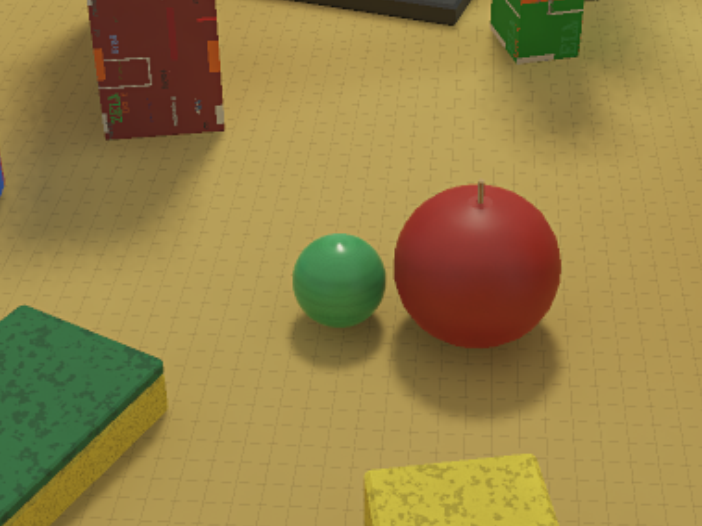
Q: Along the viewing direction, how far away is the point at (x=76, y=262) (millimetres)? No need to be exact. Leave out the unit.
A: 613
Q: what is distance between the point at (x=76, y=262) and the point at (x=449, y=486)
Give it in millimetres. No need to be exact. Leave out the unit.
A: 239
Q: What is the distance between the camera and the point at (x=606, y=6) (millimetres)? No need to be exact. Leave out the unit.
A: 821
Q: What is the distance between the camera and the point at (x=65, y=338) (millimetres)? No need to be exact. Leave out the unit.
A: 529
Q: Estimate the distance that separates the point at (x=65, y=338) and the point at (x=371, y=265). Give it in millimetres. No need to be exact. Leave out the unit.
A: 125
